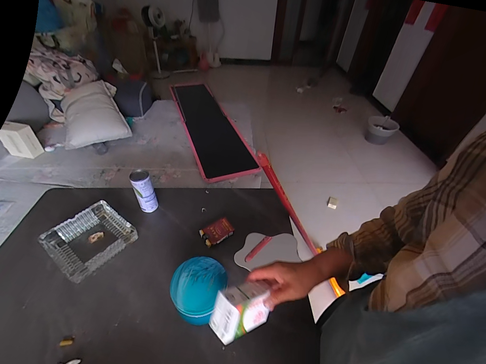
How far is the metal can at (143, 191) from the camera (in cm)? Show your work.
Edge pixels: (137, 169), (151, 212)
Real size ≈ 13.5 cm
Size in the image = sqrt((151 - 137)^2 + (212 - 169)^2) = 45 px
Focal length ≈ 230 px
Distance from the camera = focal length * real size / size in the image = 230 * 13.5 / 45 = 69.0 cm
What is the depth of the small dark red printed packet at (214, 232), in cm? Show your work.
Edge pixels: (203, 239), (231, 224)
Real size ≈ 9.0 cm
Size in the image = sqrt((231 - 203)^2 + (239 - 224)^2) = 32 px
Distance from the camera = focal length * real size / size in the image = 230 * 9.0 / 32 = 64.7 cm
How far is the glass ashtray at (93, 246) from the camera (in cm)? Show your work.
Edge pixels: (58, 268), (124, 218)
Real size ≈ 22.1 cm
Size in the image = sqrt((124 - 58)^2 + (268 - 218)^2) = 83 px
Distance from the camera = focal length * real size / size in the image = 230 * 22.1 / 83 = 61.2 cm
